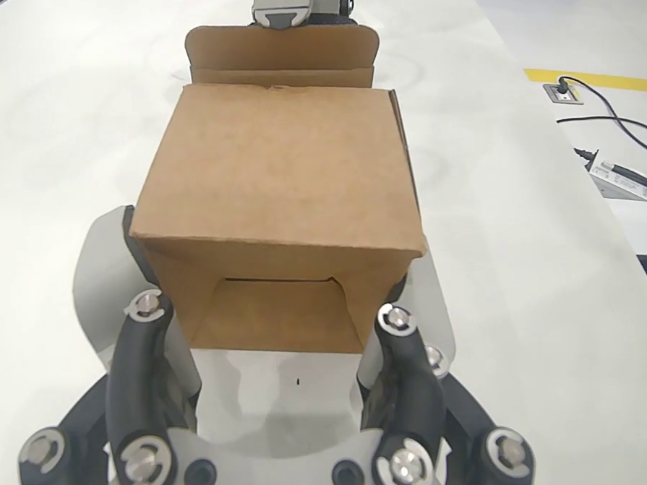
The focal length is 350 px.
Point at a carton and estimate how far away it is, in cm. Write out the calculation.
Position in the image: (278, 177)
Edges: (134, 213), (421, 222)
Size in pixels = √((421 − 134)² + (222 − 213)²) = 287 px
True size ≈ 8.0 cm
Depth = focal length × true size / size in pixels = 350 × 8.0 / 287 = 9.8 cm
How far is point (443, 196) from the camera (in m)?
0.208
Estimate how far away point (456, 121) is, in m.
0.254
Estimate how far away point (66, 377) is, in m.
0.146
